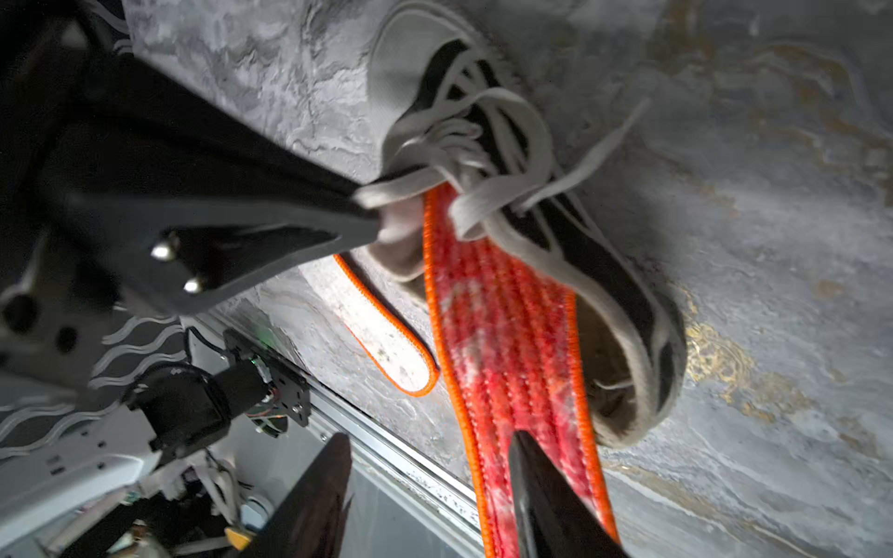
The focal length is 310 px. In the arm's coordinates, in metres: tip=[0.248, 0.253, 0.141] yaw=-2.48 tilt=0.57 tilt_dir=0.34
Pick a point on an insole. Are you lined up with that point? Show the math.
Insole: at (506, 314)
Going straight down, the gripper lands at: (491, 371)
Error right in the picture ≈ 0.000 m
Error up in the picture ≈ 0.020 m
Picture right, in the arm's axes = (cos(yaw), sin(yaw)) = (cos(-2.48), sin(-2.48)) = (-0.789, -0.614)
Picture up, in the arm's axes = (-sin(yaw), cos(yaw)) = (0.614, -0.789)
Move = error right × picture right + error up × picture up = 0.000 × (-0.789, -0.614) + 0.020 × (0.614, -0.789) = (0.012, -0.016) m
Goal = tip + move = (0.248, 0.253) + (0.012, -0.016) = (0.260, 0.237) m
Distance to move = √(0.012² + (-0.016)²) = 0.02000 m
Lined up (within 0.02 m)? 0.02000 ≥ 0.02, so no
